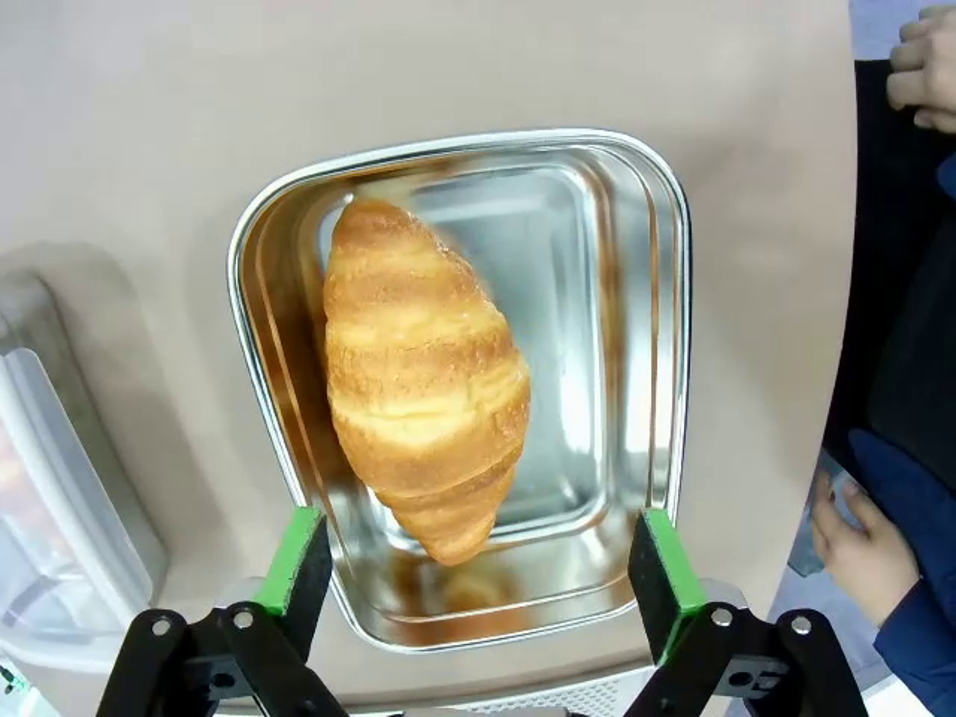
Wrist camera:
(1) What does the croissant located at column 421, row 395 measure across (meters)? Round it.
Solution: 0.07 m
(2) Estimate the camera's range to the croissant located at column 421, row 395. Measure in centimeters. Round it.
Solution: 16 cm
